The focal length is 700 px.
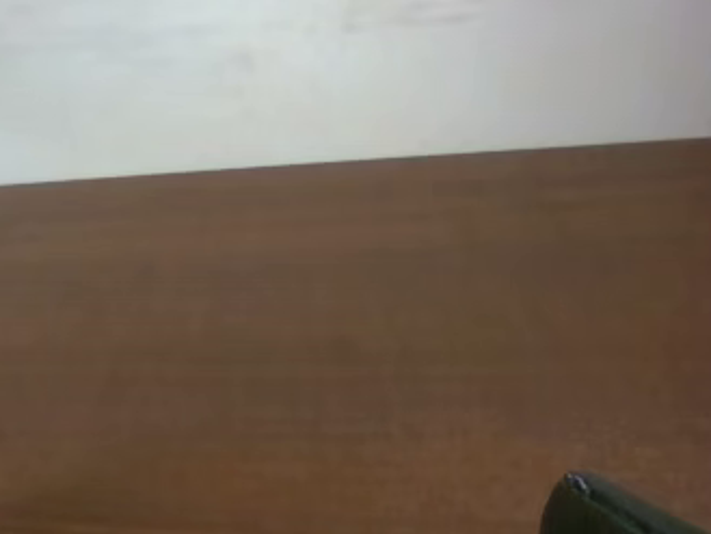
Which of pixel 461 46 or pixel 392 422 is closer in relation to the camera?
pixel 392 422

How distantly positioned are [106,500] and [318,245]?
25.0 cm

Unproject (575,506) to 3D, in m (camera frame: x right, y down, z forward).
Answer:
(0.027, 0.030, 0.095)

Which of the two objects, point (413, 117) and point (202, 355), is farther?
point (413, 117)

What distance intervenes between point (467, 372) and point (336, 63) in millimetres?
324

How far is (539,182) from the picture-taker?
22.98 inches

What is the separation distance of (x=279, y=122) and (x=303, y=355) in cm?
29.1

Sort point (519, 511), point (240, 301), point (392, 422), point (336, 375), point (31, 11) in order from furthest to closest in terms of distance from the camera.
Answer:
point (31, 11) → point (240, 301) → point (336, 375) → point (392, 422) → point (519, 511)

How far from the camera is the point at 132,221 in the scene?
1.819ft

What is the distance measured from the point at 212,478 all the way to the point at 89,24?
1.398 feet

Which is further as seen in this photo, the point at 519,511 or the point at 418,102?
the point at 418,102

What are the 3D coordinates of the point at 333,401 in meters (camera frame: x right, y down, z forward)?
(-0.012, 0.068, 0.363)

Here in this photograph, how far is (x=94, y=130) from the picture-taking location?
61.7cm

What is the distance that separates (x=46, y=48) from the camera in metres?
0.575

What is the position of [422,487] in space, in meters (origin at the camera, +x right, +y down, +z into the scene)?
(0.027, 0.095, 0.315)

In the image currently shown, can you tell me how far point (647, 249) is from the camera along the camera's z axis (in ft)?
1.602

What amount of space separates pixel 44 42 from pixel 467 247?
39.8 cm

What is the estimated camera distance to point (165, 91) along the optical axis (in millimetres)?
602

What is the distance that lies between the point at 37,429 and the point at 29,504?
51 mm

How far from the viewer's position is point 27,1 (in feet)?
1.817

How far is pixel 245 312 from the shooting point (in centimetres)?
43.6

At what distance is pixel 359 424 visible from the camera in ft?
1.139

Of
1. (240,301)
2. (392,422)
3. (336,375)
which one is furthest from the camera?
(240,301)
